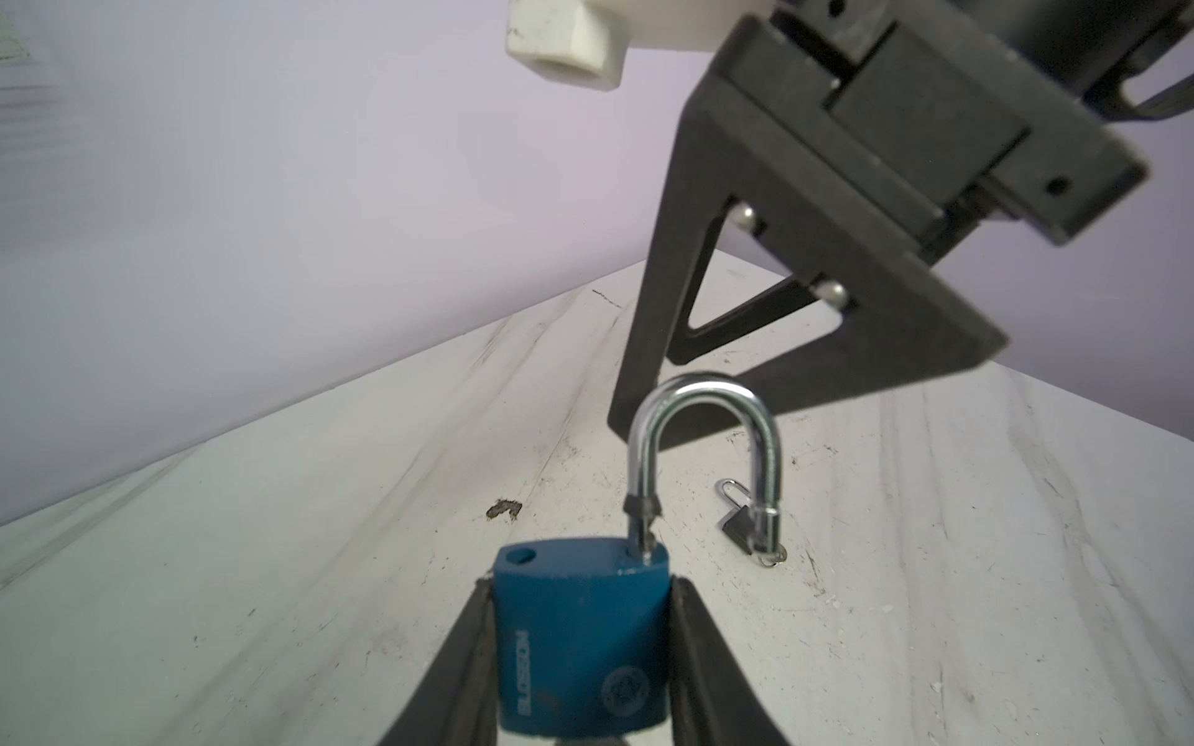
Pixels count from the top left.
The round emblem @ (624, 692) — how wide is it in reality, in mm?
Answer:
roughly 10 mm
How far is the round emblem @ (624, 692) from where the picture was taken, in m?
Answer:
roughly 0.084 m
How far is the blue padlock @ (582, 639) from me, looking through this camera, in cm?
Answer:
roughly 8.3 cm
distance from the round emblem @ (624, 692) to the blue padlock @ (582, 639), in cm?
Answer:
roughly 1.3 cm
